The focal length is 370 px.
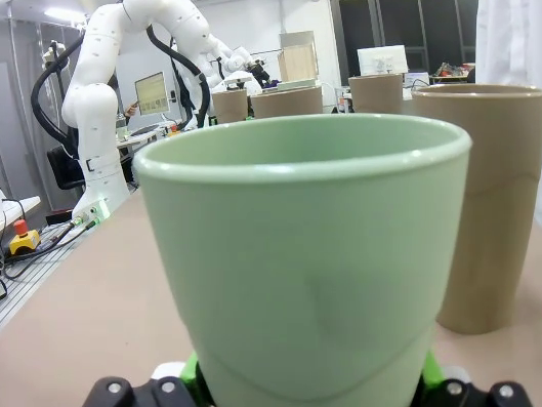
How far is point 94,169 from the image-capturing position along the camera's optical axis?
0.917 metres

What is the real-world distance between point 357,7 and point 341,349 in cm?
590.5

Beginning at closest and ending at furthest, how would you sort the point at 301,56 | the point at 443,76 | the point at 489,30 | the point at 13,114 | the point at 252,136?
the point at 252,136
the point at 489,30
the point at 301,56
the point at 13,114
the point at 443,76

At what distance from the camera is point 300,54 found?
7.619 feet

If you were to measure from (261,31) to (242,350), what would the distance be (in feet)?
19.072

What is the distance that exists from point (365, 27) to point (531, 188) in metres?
5.730

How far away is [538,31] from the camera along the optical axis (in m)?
0.402

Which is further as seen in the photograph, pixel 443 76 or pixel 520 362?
pixel 443 76

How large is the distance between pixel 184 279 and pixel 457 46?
20.715 feet

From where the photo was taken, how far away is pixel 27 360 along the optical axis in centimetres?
26.6

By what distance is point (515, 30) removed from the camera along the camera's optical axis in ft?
1.502

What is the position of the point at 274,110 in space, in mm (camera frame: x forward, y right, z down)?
(411, 3, -106)

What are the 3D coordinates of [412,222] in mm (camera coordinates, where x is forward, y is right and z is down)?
(58, 23, 3)

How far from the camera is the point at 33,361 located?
264mm

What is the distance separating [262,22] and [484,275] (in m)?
5.732

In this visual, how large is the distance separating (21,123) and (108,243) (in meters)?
4.469

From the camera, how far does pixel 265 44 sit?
5.302 m

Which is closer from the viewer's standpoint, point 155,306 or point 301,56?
point 155,306

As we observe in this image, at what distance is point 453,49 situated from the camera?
5.044 metres

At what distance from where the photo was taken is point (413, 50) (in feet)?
16.783

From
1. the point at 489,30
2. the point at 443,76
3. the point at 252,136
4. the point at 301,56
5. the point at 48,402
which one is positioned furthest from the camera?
the point at 443,76

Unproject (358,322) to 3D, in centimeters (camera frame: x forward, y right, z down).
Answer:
(6.3, 1.6, 2.1)

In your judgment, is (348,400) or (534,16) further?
(534,16)
